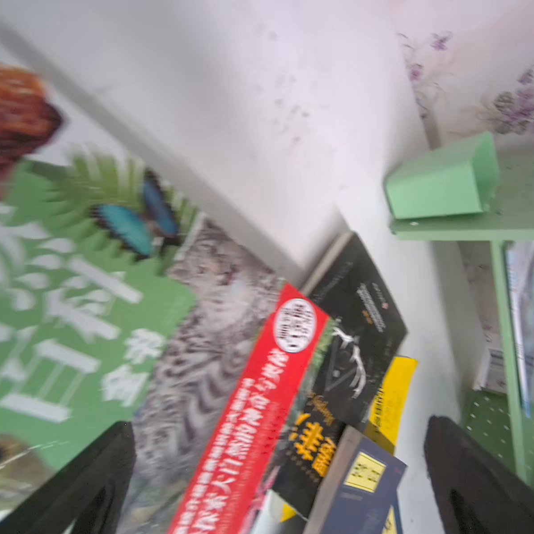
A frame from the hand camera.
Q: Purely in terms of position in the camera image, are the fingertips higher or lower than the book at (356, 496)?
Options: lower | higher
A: higher
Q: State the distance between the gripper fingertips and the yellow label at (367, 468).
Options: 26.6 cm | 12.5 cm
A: 26.6 cm
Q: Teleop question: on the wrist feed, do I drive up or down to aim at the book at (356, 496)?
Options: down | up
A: down
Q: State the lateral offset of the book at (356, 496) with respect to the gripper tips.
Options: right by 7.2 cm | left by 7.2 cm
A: right by 7.2 cm
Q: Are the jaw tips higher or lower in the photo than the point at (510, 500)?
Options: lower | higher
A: higher
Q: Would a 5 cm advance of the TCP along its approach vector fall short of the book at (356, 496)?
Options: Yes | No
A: Yes
